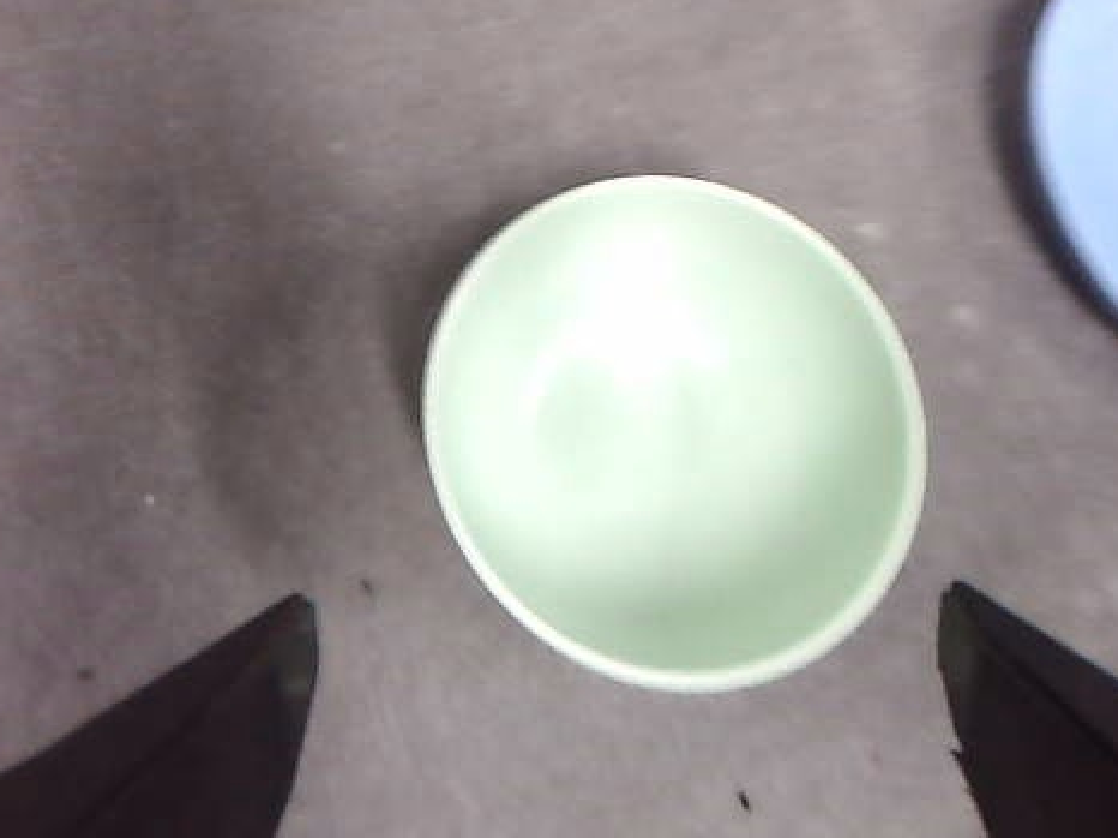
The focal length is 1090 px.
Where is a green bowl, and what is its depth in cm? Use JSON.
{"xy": [675, 411], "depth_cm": 33.9}
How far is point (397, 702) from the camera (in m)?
0.30
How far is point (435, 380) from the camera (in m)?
0.27
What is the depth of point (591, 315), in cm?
33.2
